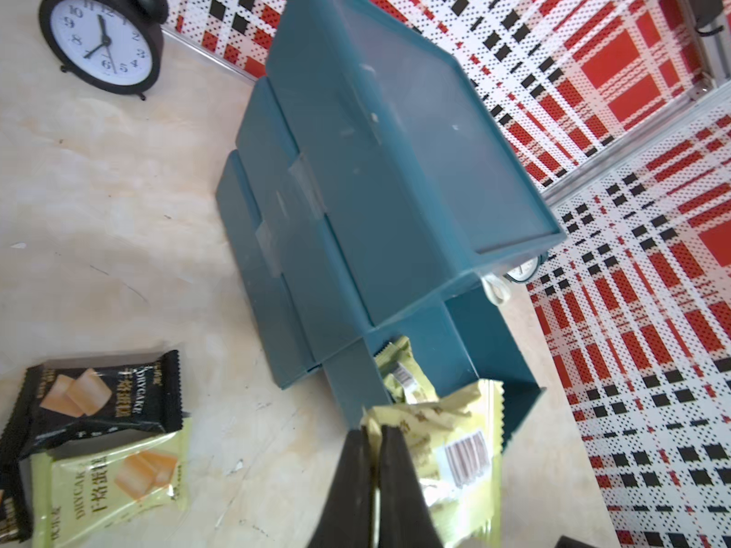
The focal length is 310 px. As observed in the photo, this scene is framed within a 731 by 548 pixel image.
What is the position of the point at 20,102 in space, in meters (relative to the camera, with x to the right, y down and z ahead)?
(-0.298, -0.139, 0.272)

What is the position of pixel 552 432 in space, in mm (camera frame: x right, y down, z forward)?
(321, 256, 525)

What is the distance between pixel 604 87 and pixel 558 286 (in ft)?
1.290

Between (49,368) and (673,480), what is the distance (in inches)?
33.02

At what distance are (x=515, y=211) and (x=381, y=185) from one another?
115 mm

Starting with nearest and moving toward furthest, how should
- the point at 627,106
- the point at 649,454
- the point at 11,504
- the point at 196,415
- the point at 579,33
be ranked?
the point at 11,504 → the point at 196,415 → the point at 579,33 → the point at 649,454 → the point at 627,106

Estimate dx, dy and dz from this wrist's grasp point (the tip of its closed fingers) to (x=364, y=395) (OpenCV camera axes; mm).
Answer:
(-3, 26, 110)

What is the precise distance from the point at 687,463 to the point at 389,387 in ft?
2.031

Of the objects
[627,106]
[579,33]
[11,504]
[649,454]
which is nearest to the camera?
[11,504]

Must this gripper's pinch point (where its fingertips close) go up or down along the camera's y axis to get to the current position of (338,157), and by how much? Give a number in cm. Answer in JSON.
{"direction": "up", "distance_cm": 11.4}

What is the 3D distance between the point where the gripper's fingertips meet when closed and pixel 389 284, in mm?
86

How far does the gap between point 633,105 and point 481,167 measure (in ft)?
2.089

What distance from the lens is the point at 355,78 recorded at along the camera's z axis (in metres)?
0.168

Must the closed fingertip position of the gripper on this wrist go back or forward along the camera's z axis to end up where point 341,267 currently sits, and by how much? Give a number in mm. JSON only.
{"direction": "forward", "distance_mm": 102}

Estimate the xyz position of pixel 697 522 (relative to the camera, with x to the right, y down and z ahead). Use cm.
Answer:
(53.2, 37.2, 48.2)

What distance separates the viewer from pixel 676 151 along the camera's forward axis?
1.965 ft

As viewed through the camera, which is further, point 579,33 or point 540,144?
point 540,144

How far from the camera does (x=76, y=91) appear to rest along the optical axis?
0.998ft

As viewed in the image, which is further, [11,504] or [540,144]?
[540,144]

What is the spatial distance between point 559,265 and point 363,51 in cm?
74.4

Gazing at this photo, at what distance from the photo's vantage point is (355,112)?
169 millimetres

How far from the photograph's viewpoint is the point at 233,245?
315 mm

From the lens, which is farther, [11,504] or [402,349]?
[402,349]

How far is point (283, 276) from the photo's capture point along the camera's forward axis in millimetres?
251

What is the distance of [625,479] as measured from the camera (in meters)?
0.562

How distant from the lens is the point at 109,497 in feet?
0.626

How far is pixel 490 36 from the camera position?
49.1 centimetres
